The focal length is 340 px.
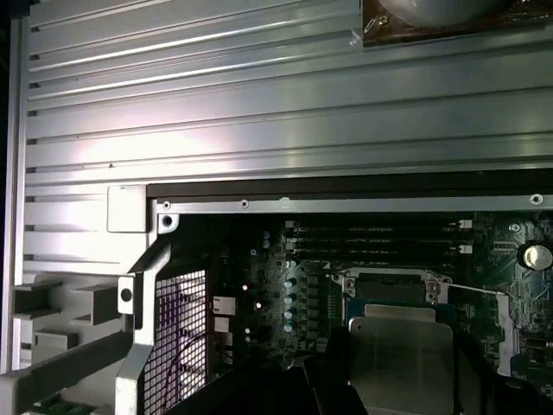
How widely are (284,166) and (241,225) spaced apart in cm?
7.3

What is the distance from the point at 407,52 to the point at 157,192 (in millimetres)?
248

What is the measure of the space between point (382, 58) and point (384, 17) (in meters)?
0.034

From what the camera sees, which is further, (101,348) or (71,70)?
(71,70)

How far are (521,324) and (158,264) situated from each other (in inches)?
10.22

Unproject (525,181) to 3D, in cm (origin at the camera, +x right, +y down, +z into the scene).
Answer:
(10.5, -1.3, 14.2)

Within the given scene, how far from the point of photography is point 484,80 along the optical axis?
27.6 centimetres

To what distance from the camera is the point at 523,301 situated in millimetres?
248

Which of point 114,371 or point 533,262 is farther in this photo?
point 114,371

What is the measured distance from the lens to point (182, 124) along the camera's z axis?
374 millimetres

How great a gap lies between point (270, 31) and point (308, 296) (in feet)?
0.867

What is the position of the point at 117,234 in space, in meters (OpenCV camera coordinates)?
(-0.094, 0.012, 0.204)

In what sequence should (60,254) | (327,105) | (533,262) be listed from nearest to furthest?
(533,262) → (327,105) → (60,254)

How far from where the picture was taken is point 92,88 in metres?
0.414

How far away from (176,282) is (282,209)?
11.1 cm

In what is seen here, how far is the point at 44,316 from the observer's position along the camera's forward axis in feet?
1.252

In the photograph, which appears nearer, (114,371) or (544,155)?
(544,155)

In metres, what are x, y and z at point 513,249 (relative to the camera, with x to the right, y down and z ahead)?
(0.177, 0.026, 0.252)

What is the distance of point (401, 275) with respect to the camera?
0.922 ft

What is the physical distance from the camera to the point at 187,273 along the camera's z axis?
253mm

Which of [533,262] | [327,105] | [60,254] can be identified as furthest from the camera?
[60,254]

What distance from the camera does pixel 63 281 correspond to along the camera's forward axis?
40.0 cm

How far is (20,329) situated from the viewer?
1.371 feet
